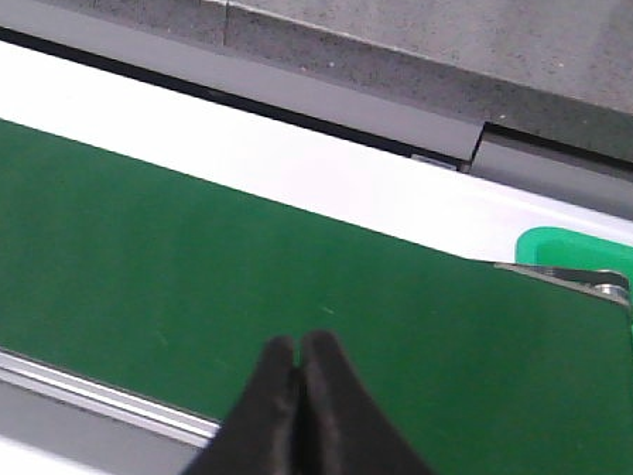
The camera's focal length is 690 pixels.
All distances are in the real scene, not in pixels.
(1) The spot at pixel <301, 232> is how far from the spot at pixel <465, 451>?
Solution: It's about 14.5 cm.
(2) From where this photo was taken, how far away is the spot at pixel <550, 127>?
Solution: It's 53.2 cm away.
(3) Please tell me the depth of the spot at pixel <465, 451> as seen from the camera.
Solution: Approximately 31.0 cm.
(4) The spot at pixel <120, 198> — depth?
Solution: It's 38.6 cm away.
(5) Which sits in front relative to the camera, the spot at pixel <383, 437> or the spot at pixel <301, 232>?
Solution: It looks like the spot at pixel <383, 437> is nearer.
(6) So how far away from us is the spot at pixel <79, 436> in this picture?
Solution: 34.9 cm, roughly.
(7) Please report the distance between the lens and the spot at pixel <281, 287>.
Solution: 36.0 cm or so.
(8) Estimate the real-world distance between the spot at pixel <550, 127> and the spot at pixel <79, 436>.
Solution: approx 39.1 cm
